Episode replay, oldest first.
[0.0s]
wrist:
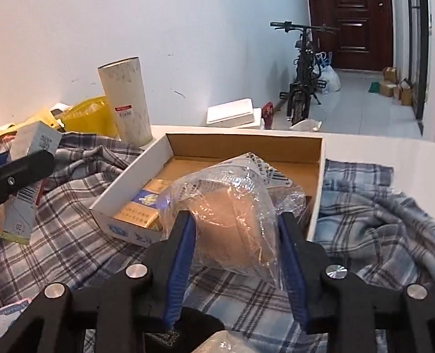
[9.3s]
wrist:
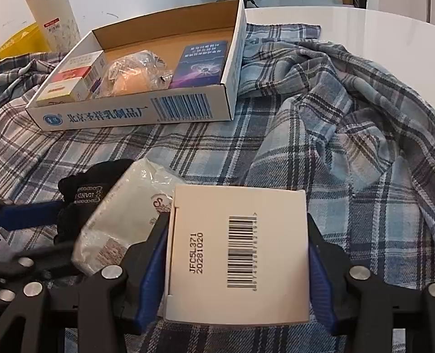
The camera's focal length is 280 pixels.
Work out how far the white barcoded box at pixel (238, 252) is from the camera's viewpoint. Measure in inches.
About 3.7 inches
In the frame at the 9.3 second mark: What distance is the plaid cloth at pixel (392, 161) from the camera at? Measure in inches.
About 6.6 inches
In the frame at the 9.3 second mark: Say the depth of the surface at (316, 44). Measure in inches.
About 9.7 inches
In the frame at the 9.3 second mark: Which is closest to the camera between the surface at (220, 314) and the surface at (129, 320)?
The surface at (129, 320)
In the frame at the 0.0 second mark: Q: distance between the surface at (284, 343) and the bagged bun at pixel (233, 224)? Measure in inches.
About 5.3 inches
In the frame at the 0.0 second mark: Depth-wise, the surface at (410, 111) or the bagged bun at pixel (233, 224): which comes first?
The bagged bun at pixel (233, 224)
